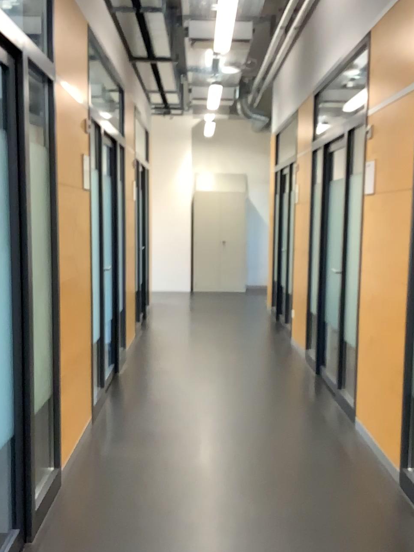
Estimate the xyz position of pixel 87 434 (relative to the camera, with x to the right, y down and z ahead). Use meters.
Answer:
(-0.76, 1.01, 4.36)

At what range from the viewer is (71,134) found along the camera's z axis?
12.2 ft

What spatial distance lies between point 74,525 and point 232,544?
0.73 meters

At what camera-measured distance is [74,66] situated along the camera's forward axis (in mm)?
4184

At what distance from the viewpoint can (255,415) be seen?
487 centimetres

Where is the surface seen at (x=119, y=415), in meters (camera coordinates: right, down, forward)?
(-0.61, 0.97, 4.81)

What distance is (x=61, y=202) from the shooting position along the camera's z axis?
11.8 ft

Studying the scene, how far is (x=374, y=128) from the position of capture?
13.3 feet

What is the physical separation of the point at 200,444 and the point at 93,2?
9.44ft

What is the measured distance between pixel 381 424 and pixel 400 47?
2.12 meters

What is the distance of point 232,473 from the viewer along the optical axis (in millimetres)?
3773

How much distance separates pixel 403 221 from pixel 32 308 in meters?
2.02

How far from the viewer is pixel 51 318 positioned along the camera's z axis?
11.6ft

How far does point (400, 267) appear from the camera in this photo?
383 cm

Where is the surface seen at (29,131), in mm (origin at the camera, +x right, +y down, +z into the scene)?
(-874, -710, 3452)

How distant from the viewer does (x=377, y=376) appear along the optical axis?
160 inches
